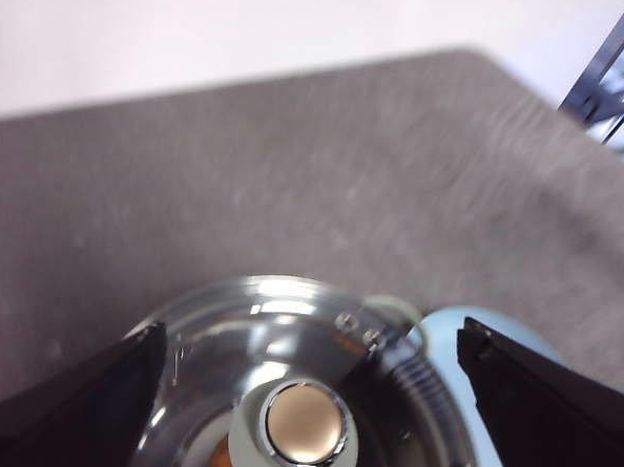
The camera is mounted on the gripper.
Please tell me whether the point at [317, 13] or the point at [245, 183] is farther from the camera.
From the camera's viewpoint, the farther of the point at [317, 13] and the point at [245, 183] is the point at [317, 13].

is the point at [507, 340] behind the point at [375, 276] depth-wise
no

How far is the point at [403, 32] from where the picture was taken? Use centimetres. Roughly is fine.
In camera coordinates, the point at [403, 32] has a depth of 91 cm.

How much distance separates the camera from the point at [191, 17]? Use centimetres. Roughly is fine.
From where the picture was taken, the point at [191, 17] is about 65 cm away.

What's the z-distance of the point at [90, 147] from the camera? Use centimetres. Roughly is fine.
From where the picture was taken, the point at [90, 147] is about 60 cm away.

